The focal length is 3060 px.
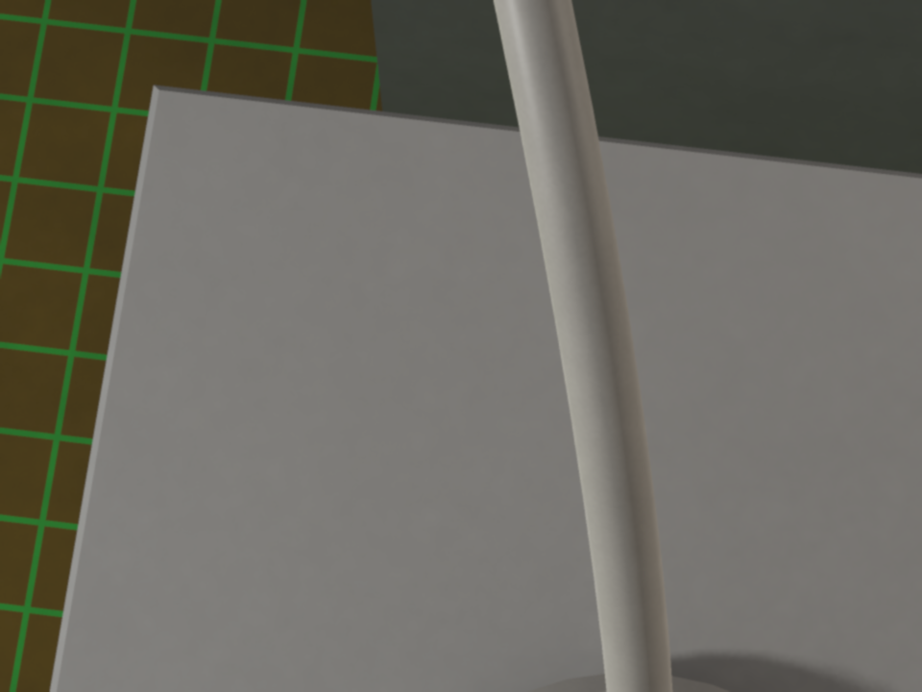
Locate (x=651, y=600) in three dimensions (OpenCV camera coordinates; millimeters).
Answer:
(32, 42, 506)

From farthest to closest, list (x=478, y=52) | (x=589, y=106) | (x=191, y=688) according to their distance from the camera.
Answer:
(x=478, y=52), (x=191, y=688), (x=589, y=106)

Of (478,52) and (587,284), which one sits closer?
(587,284)

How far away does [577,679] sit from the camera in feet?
2.373

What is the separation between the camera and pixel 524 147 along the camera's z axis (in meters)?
0.462

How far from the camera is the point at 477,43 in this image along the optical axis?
4.883 feet

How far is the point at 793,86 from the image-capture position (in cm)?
148.8

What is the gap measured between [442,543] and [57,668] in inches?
3.86

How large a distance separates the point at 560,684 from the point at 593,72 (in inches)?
31.96

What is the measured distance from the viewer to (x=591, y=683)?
721mm

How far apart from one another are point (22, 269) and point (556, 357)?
924 millimetres

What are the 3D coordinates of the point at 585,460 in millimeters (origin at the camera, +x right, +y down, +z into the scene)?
(20, 18, 485)

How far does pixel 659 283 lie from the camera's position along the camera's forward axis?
766 millimetres

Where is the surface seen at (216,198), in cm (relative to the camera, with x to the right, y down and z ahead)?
(-6.2, -3.7, 77.5)

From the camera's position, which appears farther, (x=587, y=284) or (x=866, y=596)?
(x=866, y=596)

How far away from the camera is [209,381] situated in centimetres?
76.0

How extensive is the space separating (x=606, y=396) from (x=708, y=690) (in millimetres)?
258

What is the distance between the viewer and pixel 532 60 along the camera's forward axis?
1.493 feet

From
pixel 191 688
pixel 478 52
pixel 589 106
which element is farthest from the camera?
pixel 478 52

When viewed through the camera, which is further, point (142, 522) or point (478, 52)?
point (478, 52)

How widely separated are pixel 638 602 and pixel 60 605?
1.116 m

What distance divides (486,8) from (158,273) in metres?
0.697

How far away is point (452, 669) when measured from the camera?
29.05 inches
